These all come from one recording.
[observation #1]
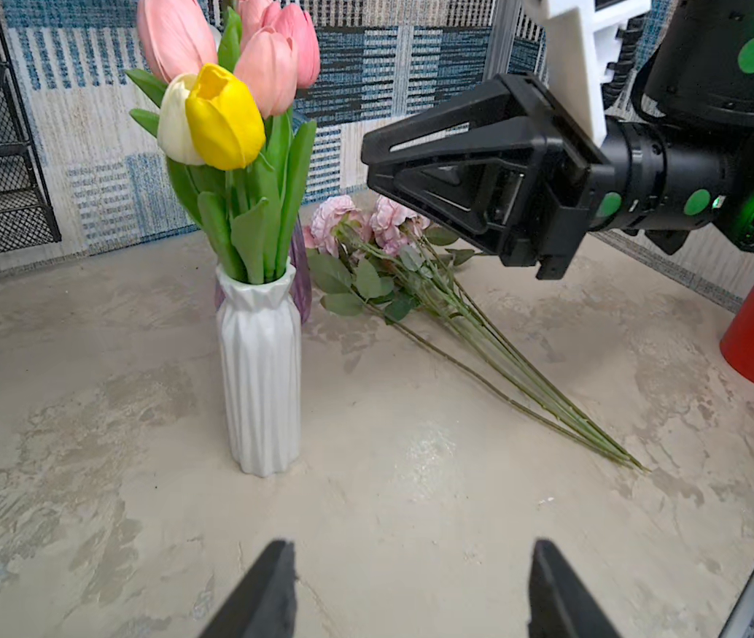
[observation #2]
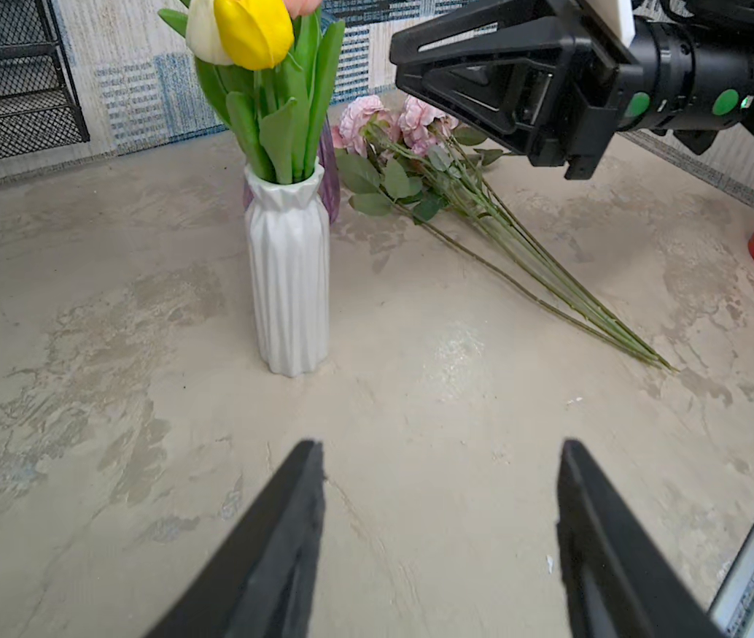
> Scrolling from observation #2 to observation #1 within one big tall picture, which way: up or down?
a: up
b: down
a
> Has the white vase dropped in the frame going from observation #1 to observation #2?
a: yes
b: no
b
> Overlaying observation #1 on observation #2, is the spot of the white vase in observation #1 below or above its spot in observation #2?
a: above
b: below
b
